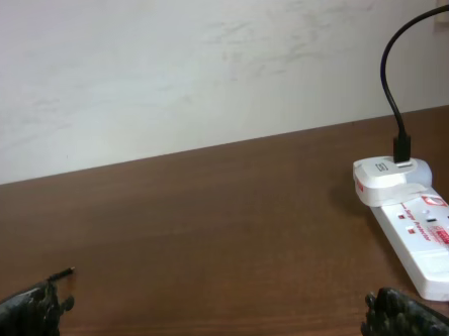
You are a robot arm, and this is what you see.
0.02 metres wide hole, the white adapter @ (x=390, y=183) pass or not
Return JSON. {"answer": false}
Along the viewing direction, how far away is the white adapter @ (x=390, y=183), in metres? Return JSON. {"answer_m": 0.330}
